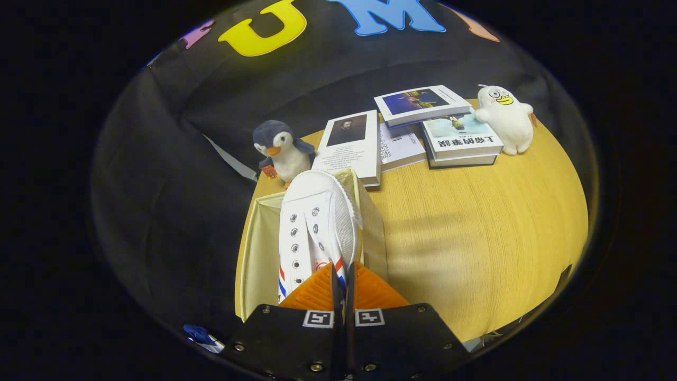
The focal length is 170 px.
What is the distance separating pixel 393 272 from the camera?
292mm

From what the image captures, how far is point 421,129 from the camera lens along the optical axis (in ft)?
1.238

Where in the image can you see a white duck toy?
(505, 119)

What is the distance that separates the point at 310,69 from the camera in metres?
0.450

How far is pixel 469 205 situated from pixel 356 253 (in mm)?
282

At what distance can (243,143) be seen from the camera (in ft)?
2.560

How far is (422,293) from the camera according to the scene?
24.7 centimetres

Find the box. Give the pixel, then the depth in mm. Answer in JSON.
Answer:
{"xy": [259, 248], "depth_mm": 264}

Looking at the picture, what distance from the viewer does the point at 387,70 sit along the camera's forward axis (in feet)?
1.441

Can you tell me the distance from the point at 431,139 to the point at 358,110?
1.382 feet

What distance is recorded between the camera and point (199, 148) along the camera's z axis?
647 millimetres

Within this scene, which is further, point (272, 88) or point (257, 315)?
point (272, 88)

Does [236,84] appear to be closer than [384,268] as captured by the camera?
No

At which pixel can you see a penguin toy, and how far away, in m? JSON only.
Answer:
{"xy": [283, 149], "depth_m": 0.402}

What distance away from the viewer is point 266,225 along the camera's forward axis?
11.61 inches

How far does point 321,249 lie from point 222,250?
0.904 meters

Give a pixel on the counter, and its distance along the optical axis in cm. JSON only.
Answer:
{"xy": [476, 238], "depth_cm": 24.6}

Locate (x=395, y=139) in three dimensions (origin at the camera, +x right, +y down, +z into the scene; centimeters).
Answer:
(13.3, -16.9, 41.2)

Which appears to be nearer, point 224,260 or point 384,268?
point 384,268

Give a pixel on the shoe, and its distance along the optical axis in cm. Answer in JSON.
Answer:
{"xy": [316, 222], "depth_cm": 15.0}

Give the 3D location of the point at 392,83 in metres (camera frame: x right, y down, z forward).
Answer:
(0.178, -0.478, 0.491)

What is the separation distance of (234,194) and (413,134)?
0.953m
